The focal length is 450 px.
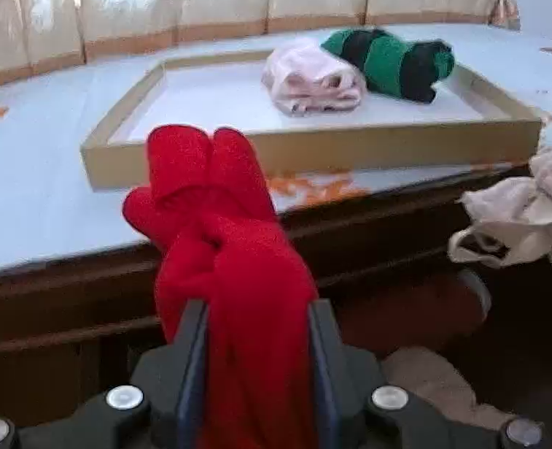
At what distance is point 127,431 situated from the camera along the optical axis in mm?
66

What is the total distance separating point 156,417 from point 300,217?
0.601 ft

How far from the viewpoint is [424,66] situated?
0.346 m

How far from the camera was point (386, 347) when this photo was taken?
29.5cm

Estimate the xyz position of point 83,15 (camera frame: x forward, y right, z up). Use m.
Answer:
(0.626, -0.315, 0.339)

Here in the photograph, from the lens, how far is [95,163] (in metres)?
0.270

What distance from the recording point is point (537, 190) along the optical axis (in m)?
0.148

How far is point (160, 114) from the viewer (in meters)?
0.348

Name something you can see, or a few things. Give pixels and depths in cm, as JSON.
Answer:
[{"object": "shallow cardboard tray", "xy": [309, 143], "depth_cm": 26.6}, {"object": "rolled pink garment", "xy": [313, 81], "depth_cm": 34.7}, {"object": "desk", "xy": [17, 190], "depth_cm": 29.1}]

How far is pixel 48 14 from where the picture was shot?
0.602m

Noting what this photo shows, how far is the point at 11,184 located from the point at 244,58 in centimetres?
28.9

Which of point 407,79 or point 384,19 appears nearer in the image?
point 407,79

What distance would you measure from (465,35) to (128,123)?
2.064 ft

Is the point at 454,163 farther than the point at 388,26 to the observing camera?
No

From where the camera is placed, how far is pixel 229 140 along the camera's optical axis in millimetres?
122

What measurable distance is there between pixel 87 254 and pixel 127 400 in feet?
0.548

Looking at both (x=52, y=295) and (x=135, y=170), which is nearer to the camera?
(x=52, y=295)

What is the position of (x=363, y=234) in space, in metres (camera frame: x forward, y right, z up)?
(0.253, 0.050, -0.006)
